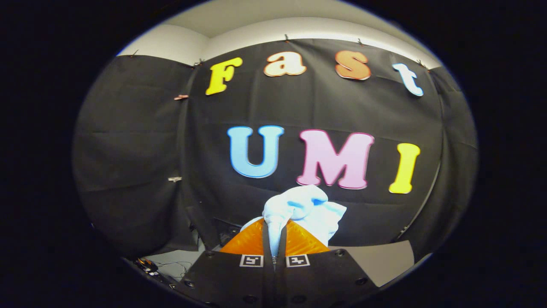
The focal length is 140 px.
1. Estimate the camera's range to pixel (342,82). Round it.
56 cm.
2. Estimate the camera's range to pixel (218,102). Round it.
80 cm.
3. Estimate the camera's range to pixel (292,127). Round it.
67 cm.
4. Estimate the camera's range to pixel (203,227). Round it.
99 cm.
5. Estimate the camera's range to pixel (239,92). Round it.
74 cm.
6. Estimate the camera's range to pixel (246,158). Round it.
77 cm.
